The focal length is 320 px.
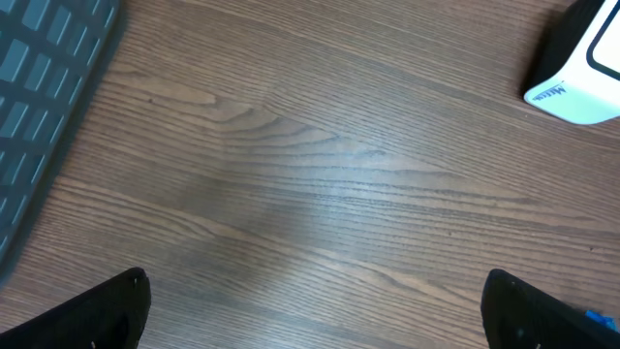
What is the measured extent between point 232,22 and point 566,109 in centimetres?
37.2

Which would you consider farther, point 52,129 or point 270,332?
point 270,332

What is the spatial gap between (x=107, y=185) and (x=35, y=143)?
0.252 feet

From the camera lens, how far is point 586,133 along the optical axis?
364 millimetres

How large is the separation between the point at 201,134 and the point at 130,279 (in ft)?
0.838

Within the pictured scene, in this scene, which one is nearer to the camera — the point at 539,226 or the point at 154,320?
the point at 154,320

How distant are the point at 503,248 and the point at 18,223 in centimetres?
47.3

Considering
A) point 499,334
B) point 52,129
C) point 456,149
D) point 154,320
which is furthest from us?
point 456,149

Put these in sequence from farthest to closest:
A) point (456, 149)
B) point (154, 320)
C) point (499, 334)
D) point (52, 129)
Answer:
point (456, 149) → point (154, 320) → point (52, 129) → point (499, 334)

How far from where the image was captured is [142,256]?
1.027 ft

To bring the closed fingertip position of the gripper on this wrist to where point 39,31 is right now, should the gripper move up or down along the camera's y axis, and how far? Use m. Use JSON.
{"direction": "up", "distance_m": 0.128}

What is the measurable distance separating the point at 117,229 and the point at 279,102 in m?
0.207

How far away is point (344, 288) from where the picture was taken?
0.331m

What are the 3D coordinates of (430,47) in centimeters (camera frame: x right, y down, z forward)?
(13.4, -14.2, 35.0)

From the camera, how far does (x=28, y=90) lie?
0.710 feet

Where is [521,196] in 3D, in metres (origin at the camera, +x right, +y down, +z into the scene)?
(0.239, 0.024, 0.353)

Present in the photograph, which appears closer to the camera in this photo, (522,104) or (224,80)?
(224,80)

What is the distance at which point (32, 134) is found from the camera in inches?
9.34

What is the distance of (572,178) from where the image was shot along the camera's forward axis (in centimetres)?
36.0

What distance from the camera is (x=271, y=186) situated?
12.90 inches

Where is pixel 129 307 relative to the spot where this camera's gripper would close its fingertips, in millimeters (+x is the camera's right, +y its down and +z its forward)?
(-48, 2, -11)

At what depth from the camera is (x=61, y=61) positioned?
0.236 m

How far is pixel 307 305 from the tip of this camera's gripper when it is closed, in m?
0.253

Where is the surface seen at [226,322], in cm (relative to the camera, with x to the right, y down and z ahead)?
(-8.6, 15.0, 31.9)

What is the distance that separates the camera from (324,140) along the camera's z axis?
0.334 metres

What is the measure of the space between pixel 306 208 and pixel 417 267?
5.34 inches

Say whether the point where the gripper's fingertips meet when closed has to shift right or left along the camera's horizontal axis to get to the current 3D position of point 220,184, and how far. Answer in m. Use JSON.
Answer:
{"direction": "left", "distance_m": 0.092}
